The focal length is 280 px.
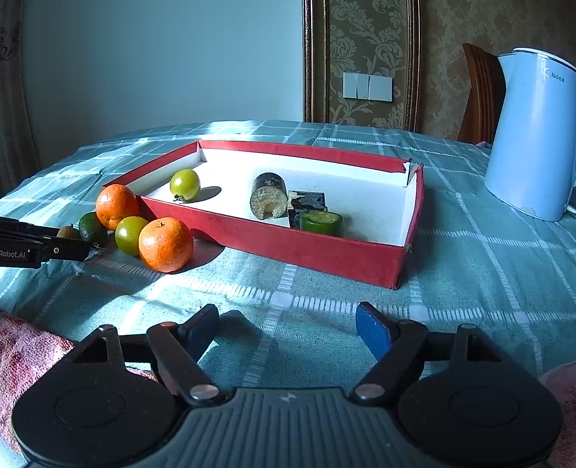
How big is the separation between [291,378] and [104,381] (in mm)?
99

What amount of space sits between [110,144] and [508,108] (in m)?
0.874

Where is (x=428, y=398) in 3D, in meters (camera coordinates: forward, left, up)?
(0.048, -0.031, -0.036)

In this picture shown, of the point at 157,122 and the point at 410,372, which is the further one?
the point at 157,122

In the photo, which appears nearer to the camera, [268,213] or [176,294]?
[176,294]

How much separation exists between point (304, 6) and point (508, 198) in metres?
0.800

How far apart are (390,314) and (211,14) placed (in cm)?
102.3

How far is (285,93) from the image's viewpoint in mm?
880

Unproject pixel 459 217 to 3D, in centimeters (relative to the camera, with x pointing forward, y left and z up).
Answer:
(26.7, -18.7, 1.9)

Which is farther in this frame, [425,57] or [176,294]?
[425,57]

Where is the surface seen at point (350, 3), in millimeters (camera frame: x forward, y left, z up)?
(667, -199, 746)

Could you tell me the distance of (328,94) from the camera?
2.734 ft

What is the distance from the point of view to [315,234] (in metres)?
0.178

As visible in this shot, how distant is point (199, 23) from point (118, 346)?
1.035 meters

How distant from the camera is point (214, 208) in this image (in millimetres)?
281

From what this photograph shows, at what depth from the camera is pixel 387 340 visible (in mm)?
91

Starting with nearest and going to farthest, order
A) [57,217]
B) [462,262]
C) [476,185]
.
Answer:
[462,262]
[57,217]
[476,185]

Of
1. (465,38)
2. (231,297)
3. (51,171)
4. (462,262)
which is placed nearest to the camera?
(231,297)

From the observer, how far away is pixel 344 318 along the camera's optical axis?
0.163m

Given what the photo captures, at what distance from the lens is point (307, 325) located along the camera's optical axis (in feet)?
0.523

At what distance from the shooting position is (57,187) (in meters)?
0.394

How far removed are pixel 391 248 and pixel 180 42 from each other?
100.6cm

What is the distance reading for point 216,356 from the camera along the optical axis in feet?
0.462
